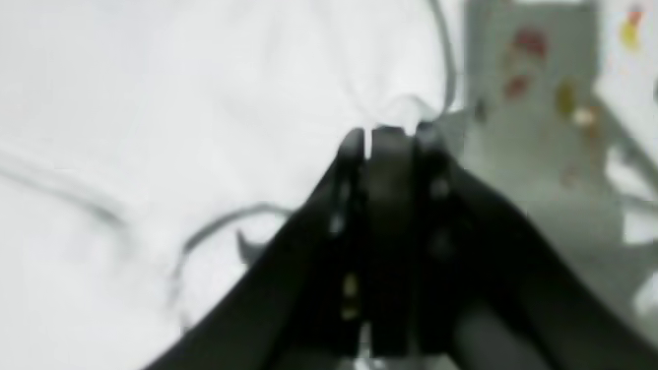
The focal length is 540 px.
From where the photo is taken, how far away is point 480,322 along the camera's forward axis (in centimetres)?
8.1

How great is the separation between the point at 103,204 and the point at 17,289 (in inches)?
2.14

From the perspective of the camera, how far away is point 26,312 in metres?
0.251

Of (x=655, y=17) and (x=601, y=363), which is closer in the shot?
(x=601, y=363)

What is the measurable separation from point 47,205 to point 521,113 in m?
0.202

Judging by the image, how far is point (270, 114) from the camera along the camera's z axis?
221 millimetres

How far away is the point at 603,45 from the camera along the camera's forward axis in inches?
7.75

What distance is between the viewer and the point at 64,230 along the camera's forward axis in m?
0.247

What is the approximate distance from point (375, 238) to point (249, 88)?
0.146m

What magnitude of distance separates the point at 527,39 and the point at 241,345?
18.1 cm

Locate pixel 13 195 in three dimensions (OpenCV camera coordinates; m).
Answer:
(-0.133, 0.004, 0.250)

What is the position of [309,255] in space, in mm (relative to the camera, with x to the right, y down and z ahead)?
(-2, 11, 82)

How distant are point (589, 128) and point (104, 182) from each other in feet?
0.656

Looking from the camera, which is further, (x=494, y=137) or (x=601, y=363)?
(x=494, y=137)

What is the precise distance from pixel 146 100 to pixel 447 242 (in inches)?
7.01

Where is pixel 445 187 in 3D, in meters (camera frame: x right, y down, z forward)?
(0.021, 0.000, 0.094)

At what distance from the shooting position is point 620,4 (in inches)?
7.66

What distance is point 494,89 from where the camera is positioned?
0.683 feet

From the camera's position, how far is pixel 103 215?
0.794 feet

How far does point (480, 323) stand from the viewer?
81 millimetres
